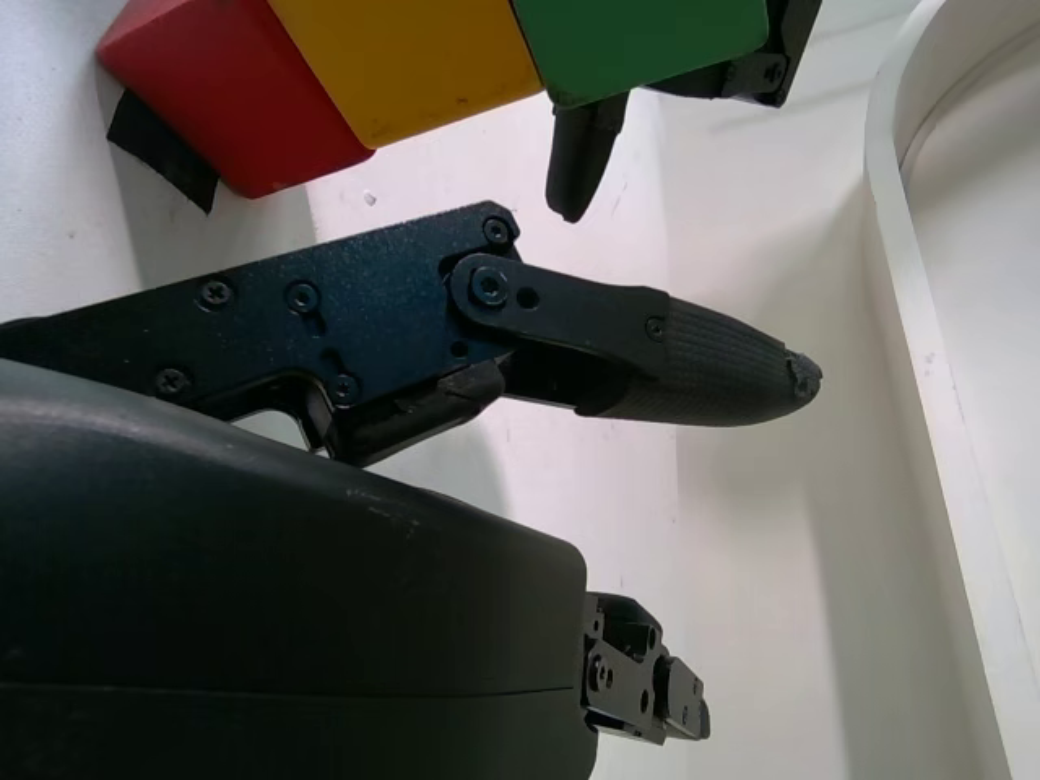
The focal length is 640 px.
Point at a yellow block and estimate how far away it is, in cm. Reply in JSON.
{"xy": [407, 69], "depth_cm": 14.1}
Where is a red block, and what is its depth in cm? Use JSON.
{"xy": [215, 65], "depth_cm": 14.4}
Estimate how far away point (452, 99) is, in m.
0.15
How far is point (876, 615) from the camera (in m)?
0.61
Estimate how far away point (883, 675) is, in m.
0.59
